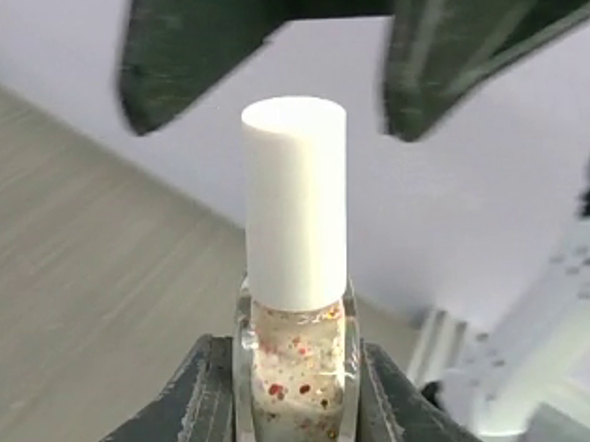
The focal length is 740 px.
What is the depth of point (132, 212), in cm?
83.7
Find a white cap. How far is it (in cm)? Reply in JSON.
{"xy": [295, 135], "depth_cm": 10.1}
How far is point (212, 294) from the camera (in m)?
0.79
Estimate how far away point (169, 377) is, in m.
0.68
